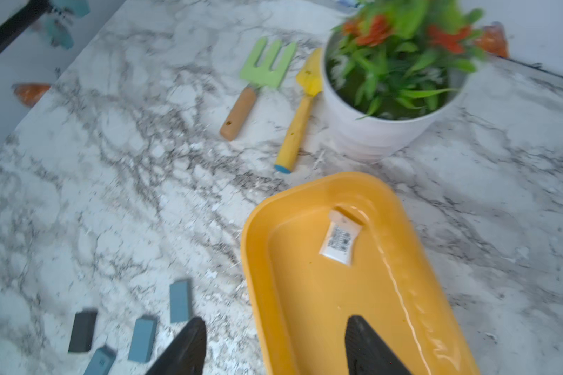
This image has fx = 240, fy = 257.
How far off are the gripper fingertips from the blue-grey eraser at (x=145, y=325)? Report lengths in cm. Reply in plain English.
From the end effector fingertips to the blue-grey eraser at (x=145, y=325) it is 26.8cm.
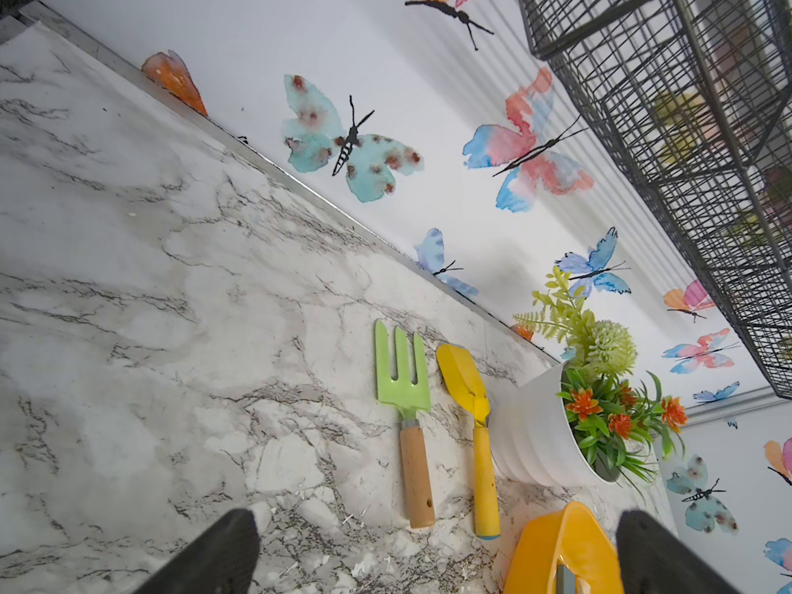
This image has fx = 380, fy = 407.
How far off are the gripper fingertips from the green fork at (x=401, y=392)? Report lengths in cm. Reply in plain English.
From the end effector fingertips to the green fork at (x=401, y=392) it is 29.9cm.
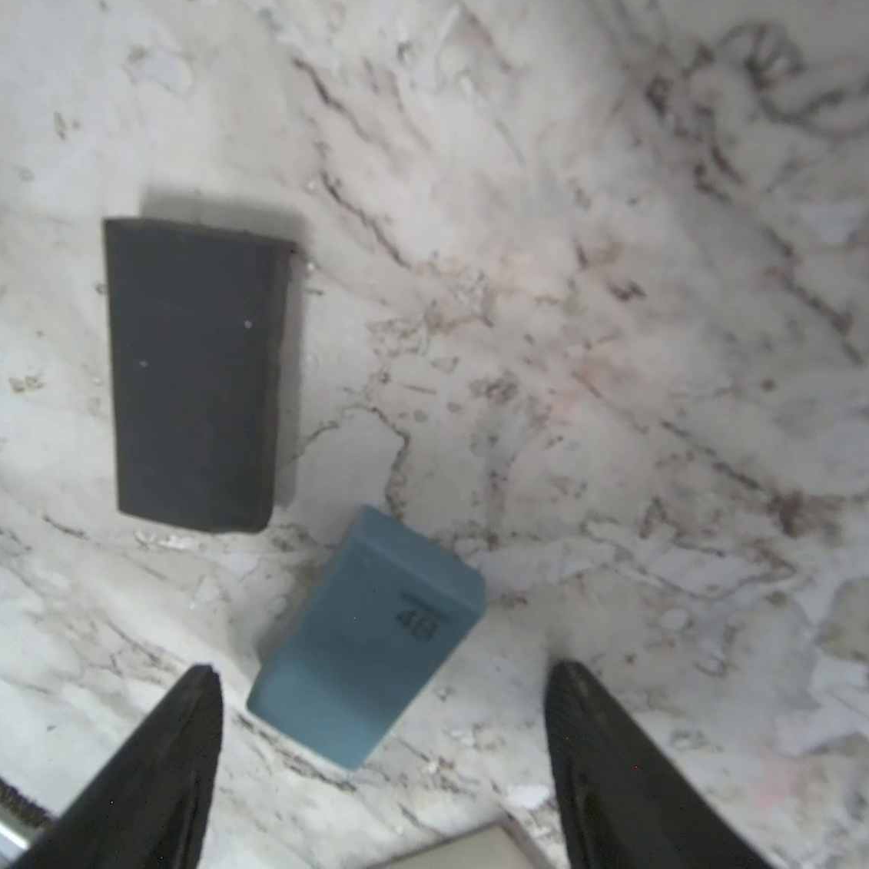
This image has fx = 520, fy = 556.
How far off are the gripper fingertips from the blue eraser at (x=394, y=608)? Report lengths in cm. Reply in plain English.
From the end effector fingertips to the blue eraser at (x=394, y=608) it is 2.3cm.
